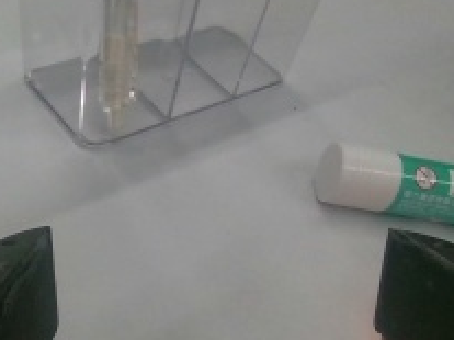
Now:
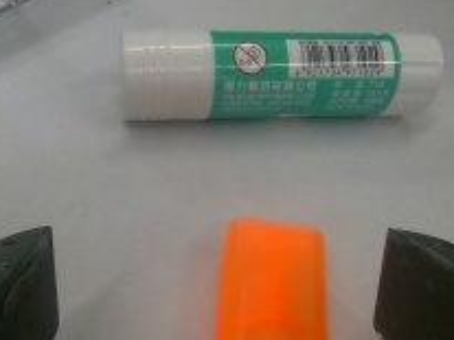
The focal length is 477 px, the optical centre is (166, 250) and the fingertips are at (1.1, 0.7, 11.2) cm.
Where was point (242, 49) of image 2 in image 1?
[421, 170]
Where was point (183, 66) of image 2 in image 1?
[381, 174]
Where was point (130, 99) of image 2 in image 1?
[337, 190]
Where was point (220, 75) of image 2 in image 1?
[403, 185]
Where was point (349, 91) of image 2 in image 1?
out of view
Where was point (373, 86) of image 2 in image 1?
out of view
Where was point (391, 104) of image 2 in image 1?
out of view
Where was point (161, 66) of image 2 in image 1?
[366, 172]
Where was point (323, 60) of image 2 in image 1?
out of view
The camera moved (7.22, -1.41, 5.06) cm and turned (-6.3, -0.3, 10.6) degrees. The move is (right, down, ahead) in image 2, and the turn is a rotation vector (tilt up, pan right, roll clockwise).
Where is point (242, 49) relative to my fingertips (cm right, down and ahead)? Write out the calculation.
In image 1: (421, 170)
Lens distortion: small
With the camera's turn undone = (421, 170) rotated by (6.3, 0.3, -10.6) degrees = (407, 67)
Shift in x = 407 − 242 = 165 px
Pixels from centre = 407 − 166 = 241 px
Depth = (focal length × move right − pixels from centre × move ahead) / shift = (477 × 7.22 − 241 × 5.06) / 165 = (3443.94 − 1219.46) / 165 = 2224.48 / 165 = 13.5 cm
Right of the camera = (x − centre x) × depth / focal length = (242 − 166) × 13.5 / 477 = 2.2 cm
Down from the camera = (y − centre y) × depth / focal length = (49 − 250) × 13.5 / 477 = -5.7 cm
From the fingertips = (right, down, depth) − fingertips = (2.2, -5.7, 13.5) − (1.1, 0.7, 11.2) = (1.1, -6.4, 2.3) cm
Between the fingers? no
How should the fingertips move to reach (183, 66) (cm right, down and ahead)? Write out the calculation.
In image 1: (381, 174)
Lens distortion: small
With the camera's turn undone = (381, 174) rotated by (6.3, 0.3, -10.6) degrees = (367, 79)
Shift in x = 367 − 183 = 184 px
Pixels from centre = 367 − 166 = 201 px
Depth = (focal length × move right − pixels from centre × move ahead) / shift = (477 × 7.22 − 201 × 5.06) / 184 = (3443.94 − 1017.06) / 184 = 2426.88 / 184 = 13.2 cm
Right of the camera = (x − centre x) × depth / focal length = (183 − 166) × 13.2 / 477 = 0.5 cm
Down from the camera = (y − centre y) × depth / focal length = (66 − 250) × 13.2 / 477 = -5.1 cm
From the fingertips = (right, down, depth) − fingertips = (0.5, -5.1, 13.2) − (1.1, 0.7, 11.2) = (-0.6, -5.8, 2.0) cm
Between the fingers? no
